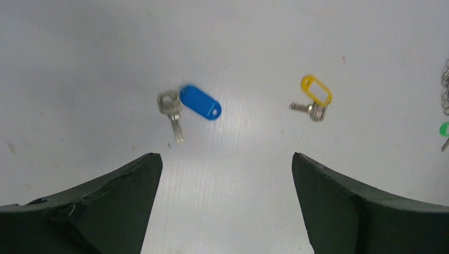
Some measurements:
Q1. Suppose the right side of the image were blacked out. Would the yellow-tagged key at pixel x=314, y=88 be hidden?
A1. yes

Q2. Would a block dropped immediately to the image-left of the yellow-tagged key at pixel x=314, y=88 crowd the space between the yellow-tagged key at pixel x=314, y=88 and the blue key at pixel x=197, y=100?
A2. yes

